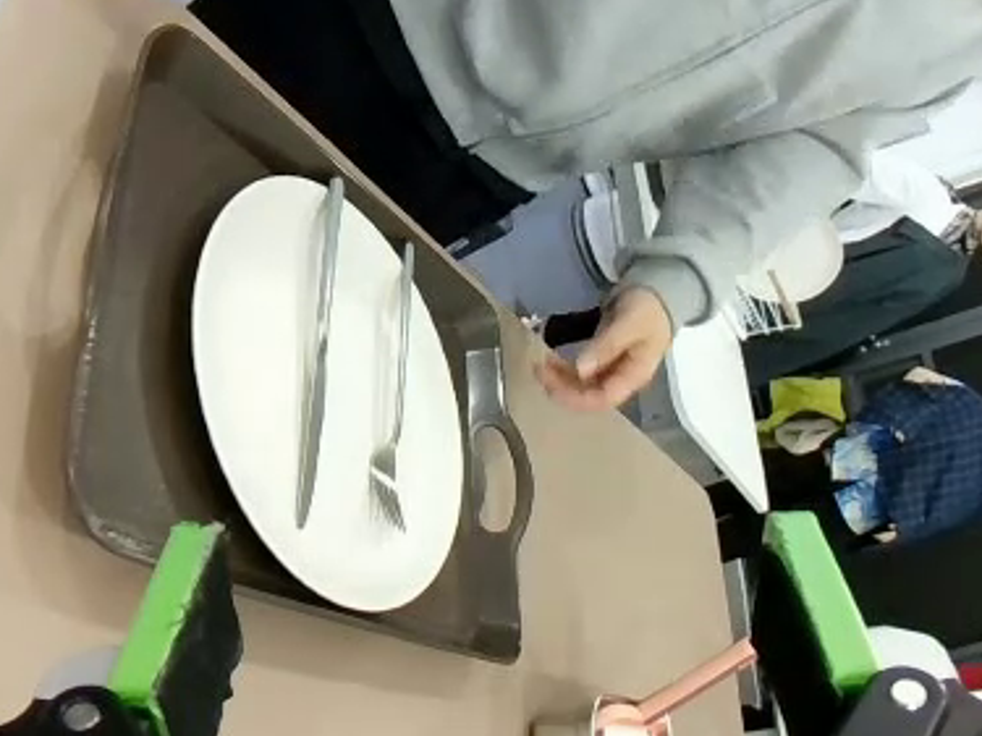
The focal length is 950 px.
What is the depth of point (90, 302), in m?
0.387
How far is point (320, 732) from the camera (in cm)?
45.5
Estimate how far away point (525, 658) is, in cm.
68.3
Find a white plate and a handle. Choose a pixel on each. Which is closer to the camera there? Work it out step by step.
White plate: pixel (260, 263), depth ≈ 51.2 cm
Handle: pixel (661, 703), depth ≈ 68.1 cm
Depths: 51.2 < 68.1
Closer to the camera: white plate
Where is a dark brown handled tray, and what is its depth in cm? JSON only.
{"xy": [202, 134], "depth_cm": 52.2}
